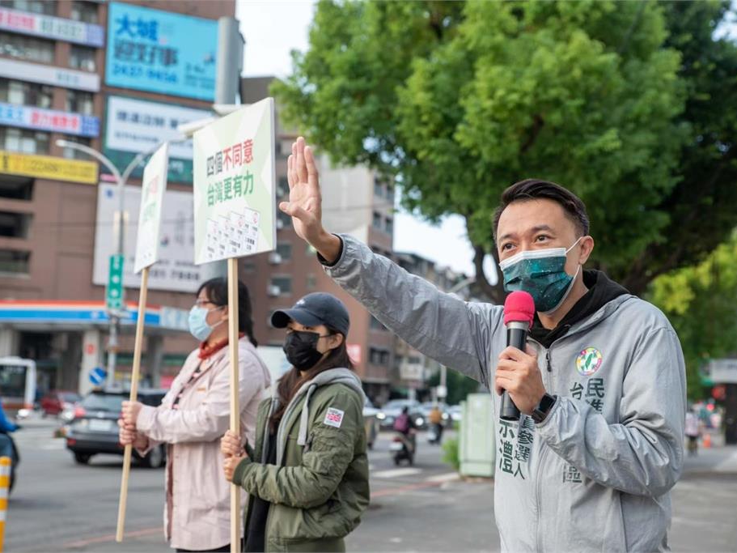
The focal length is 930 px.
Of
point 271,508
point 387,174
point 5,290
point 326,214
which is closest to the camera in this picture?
point 271,508

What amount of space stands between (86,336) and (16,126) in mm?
12280

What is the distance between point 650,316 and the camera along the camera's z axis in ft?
7.78

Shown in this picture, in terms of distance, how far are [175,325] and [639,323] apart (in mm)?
38651

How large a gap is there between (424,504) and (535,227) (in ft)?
38.2

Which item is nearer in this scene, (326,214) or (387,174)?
(387,174)

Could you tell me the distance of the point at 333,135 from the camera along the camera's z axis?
17.2 meters

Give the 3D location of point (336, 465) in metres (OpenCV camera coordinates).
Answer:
(-0.13, 0.75, 3.72)

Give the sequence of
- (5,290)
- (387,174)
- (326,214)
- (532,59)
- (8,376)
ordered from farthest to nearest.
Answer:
(326,214) > (5,290) > (8,376) > (387,174) > (532,59)

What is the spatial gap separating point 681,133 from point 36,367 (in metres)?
43.4

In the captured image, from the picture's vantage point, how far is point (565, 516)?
2321 mm

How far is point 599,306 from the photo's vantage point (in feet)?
7.94

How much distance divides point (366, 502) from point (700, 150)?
48.9 feet

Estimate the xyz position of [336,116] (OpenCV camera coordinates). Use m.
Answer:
(-0.57, -2.90, 16.83)

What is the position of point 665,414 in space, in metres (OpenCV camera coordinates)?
(0.71, 0.33, 2.22)

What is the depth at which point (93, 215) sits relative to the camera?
52.5m

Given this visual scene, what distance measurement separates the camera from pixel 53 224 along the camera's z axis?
51.4 meters

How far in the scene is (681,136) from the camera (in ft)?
51.6

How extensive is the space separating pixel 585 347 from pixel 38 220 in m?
52.4

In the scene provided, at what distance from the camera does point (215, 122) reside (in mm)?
4571

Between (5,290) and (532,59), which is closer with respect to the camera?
(532,59)

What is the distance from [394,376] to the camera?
7199 centimetres

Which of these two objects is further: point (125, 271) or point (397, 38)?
point (125, 271)
